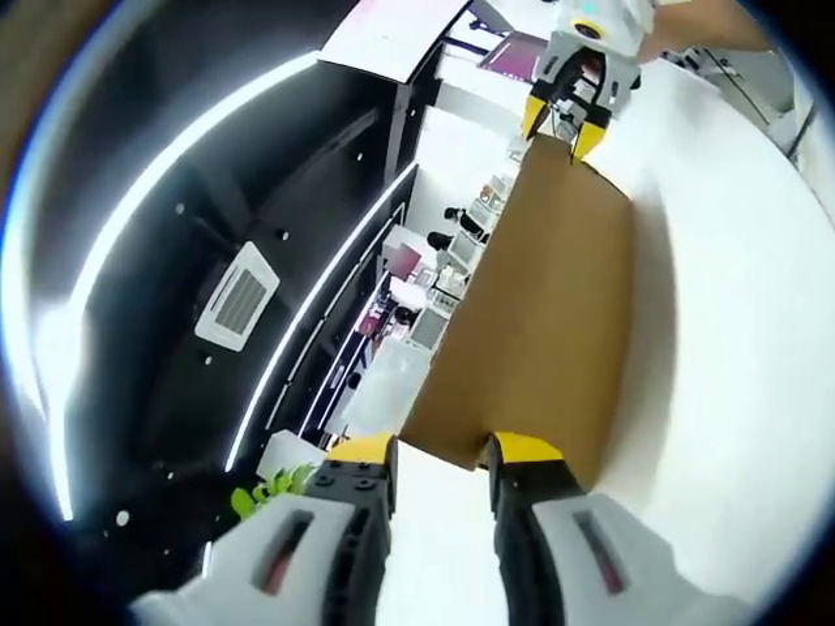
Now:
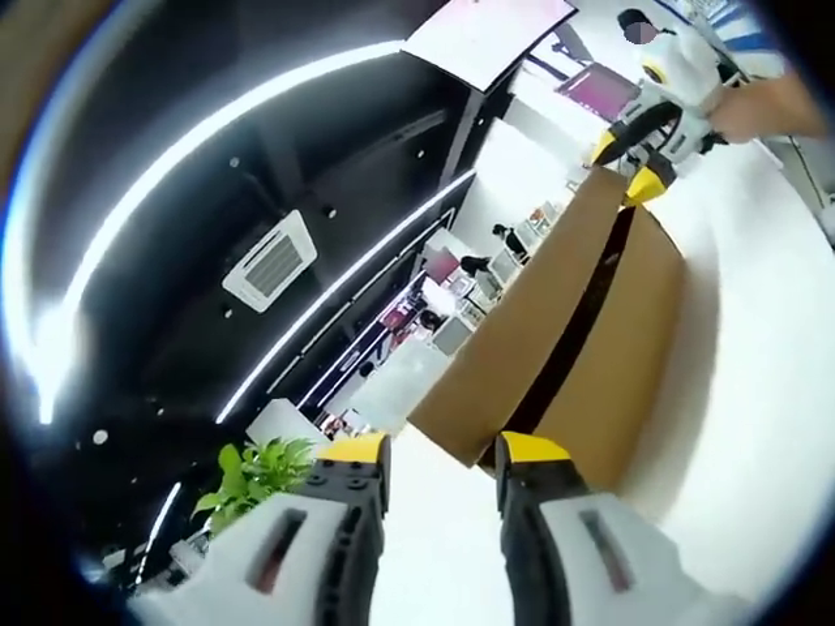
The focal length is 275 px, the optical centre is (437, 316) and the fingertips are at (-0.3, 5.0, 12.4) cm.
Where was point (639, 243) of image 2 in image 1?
[586, 200]
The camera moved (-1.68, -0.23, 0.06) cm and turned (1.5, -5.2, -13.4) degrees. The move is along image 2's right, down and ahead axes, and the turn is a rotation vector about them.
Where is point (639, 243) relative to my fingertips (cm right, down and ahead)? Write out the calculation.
Match in image 1: (586, 200)
Lens distortion: too large to triangulate
Depth ≈ 19.2 cm
Right of the camera ≈ 18.2 cm
Down from the camera ≈ -6.6 cm
From the fingertips = (right, down, depth) - fingertips = (18.2, -6.6, 19.2) - (-0.3, 5.0, 12.4) = (18.5, -11.6, 6.8) cm
Between the fingers? no
